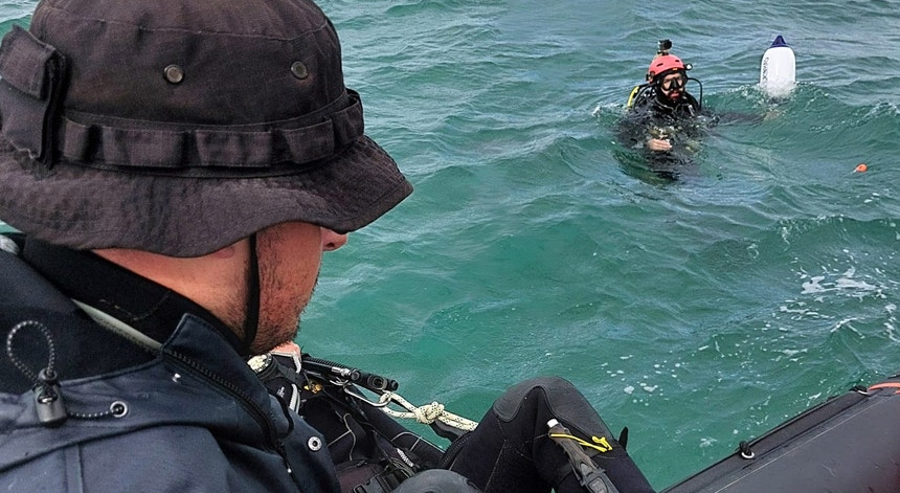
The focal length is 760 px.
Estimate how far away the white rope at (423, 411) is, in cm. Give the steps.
Endpoints: (381, 402), (477, 423)
Actual size ≈ 37.4 cm
Apparent size = √((477 − 381)² + (423 − 402)²) = 98 px
Distance from the camera = focal length × actual size ÷ apparent size = 760 × 37.4 ÷ 98 = 290.0 cm
